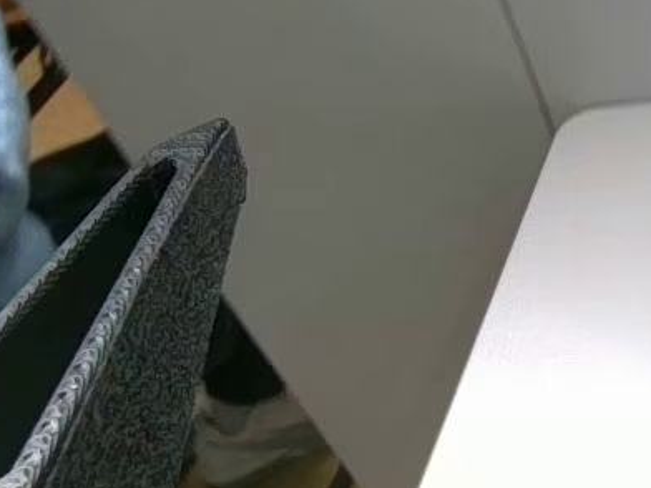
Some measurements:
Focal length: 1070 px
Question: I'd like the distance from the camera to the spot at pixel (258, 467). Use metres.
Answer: 2.064 m

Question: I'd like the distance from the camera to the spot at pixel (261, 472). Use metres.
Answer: 2.073 m

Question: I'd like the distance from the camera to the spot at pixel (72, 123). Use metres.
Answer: 1.938 m

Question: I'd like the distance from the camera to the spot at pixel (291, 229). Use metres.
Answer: 1.054 m

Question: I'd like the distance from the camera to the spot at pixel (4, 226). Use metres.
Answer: 1.363 m

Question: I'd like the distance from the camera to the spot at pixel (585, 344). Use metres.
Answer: 0.610 m

